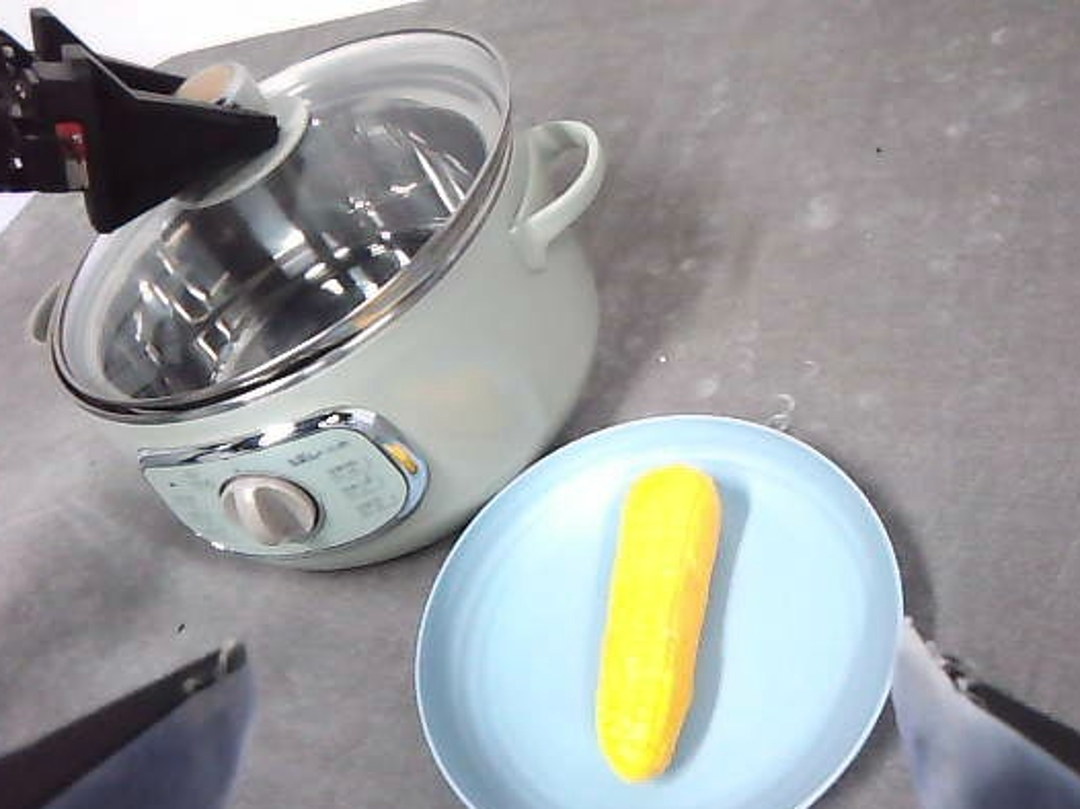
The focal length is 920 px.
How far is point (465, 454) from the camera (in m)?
0.407
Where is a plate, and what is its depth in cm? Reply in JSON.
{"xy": [812, 536], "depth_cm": 38.4}
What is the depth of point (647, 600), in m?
0.353
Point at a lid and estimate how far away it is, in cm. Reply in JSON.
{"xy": [393, 124], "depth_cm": 49.3}
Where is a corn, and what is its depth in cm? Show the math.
Pixel: (660, 614)
Endpoints: (628, 781), (681, 465)
Span in pixels = √((681 - 628)² + (781 - 465)²) = 320 px
Real span ≈ 12.9 cm
Distance = focal length × real span / span in pixels = 920 × 12.9 / 320 = 37.1 cm
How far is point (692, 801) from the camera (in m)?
0.338
